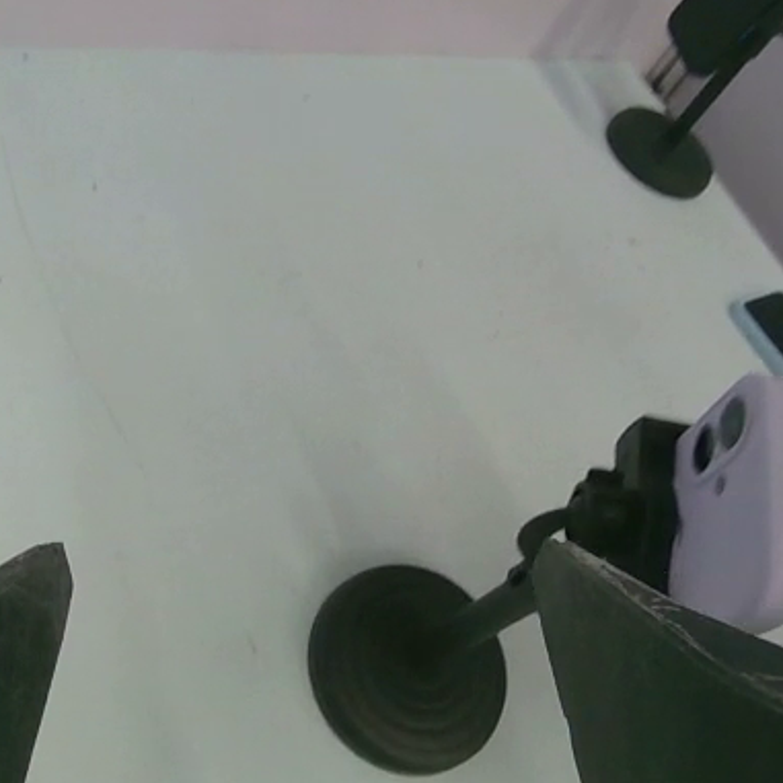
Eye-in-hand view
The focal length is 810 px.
Horizontally, relative to the black phone stand at (405, 652), is the lilac-cased smartphone left or right in the picture?
right
In comparison to the black phone stand at (405, 652), how is the lilac-cased smartphone placed relative to the camera: closer or farther?
closer
